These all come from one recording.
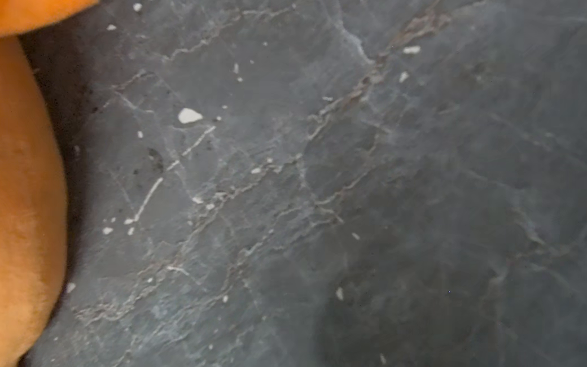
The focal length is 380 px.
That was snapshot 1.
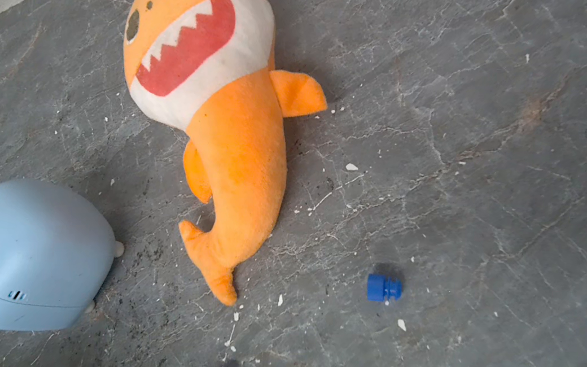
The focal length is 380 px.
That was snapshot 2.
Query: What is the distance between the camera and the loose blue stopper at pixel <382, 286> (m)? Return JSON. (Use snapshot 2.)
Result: {"answer_m": 0.229}
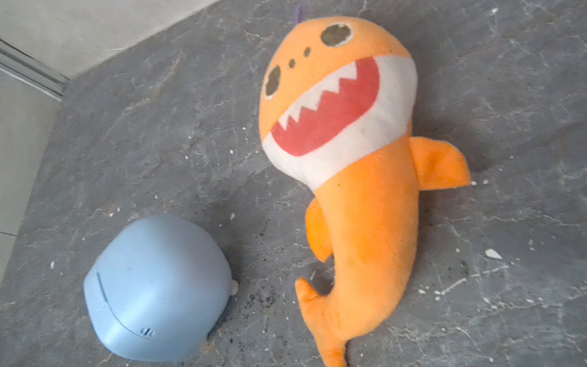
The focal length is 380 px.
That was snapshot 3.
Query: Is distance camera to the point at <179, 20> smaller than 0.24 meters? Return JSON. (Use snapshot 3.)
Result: {"answer": false}
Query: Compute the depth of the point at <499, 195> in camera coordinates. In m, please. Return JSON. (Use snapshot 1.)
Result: {"answer_m": 0.093}
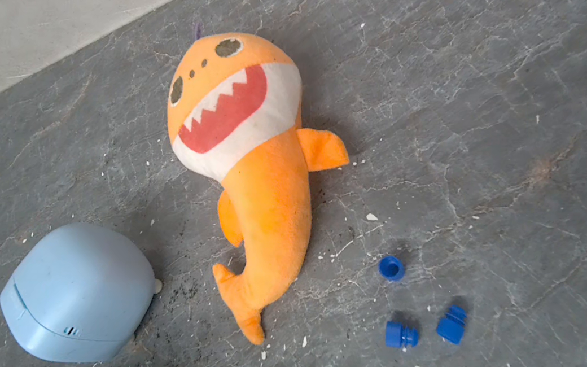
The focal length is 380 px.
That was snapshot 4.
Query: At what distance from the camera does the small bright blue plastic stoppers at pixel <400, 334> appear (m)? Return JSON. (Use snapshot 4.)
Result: {"answer_m": 0.242}
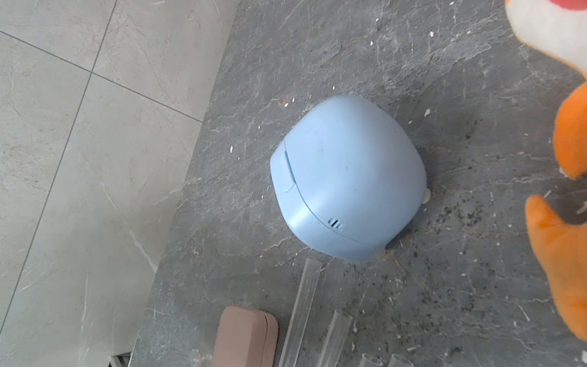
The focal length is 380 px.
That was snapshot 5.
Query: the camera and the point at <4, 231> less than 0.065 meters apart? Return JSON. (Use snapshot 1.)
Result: {"answer": false}
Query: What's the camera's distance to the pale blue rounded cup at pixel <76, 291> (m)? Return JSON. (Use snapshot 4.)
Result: {"answer_m": 0.298}
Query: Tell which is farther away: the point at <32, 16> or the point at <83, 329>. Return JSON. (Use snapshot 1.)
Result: {"answer": "point at <83, 329>"}
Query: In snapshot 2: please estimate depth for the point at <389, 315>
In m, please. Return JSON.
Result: {"answer_m": 0.235}
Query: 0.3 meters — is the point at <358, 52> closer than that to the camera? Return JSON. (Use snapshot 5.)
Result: {"answer": false}
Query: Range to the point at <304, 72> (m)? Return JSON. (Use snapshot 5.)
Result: {"answer_m": 0.467}
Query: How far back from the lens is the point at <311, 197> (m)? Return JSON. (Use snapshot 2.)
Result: {"answer_m": 0.281}
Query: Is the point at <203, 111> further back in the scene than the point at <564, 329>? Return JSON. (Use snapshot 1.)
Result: {"answer": true}
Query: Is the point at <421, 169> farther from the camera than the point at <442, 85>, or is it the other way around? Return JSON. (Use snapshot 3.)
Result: {"answer": "point at <442, 85>"}
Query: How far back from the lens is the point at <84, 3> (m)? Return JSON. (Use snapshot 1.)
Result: {"answer_m": 0.126}
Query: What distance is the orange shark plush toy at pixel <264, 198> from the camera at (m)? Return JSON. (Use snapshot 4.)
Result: {"answer_m": 0.273}
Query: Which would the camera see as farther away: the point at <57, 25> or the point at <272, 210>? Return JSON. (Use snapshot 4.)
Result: {"answer": "point at <57, 25>"}
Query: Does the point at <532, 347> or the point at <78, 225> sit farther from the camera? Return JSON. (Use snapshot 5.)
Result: {"answer": "point at <78, 225>"}
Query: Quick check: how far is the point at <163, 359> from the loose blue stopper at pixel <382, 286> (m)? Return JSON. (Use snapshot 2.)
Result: {"answer_m": 0.179}
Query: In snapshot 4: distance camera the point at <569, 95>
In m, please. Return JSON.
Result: {"answer_m": 0.250}
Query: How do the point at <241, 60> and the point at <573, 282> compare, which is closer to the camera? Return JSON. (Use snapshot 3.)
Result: {"answer": "point at <573, 282>"}
